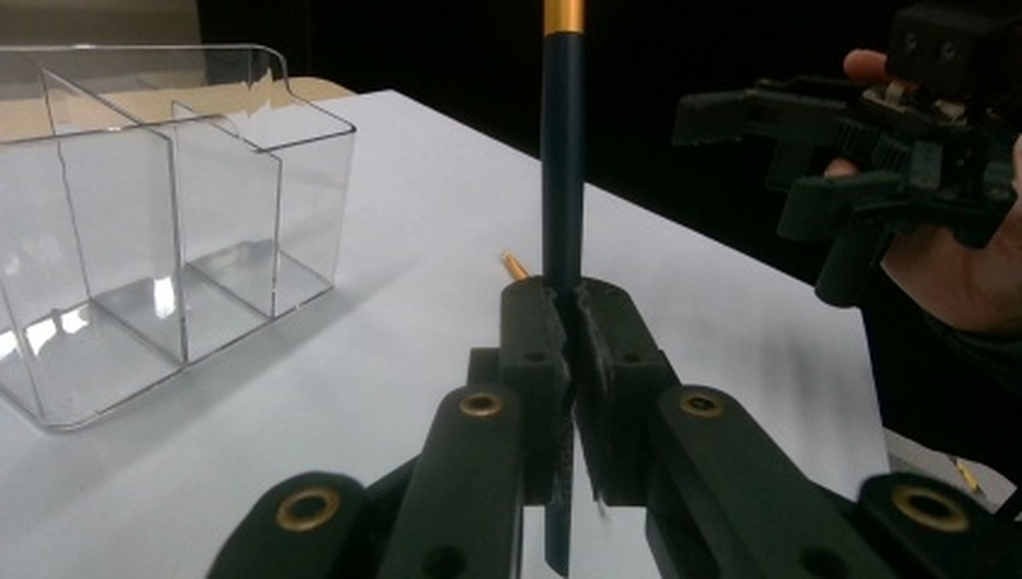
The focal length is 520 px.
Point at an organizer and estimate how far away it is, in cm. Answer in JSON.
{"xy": [174, 165], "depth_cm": 15.3}
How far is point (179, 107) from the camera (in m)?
0.20
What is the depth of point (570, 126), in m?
0.09
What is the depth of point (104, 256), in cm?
14.9
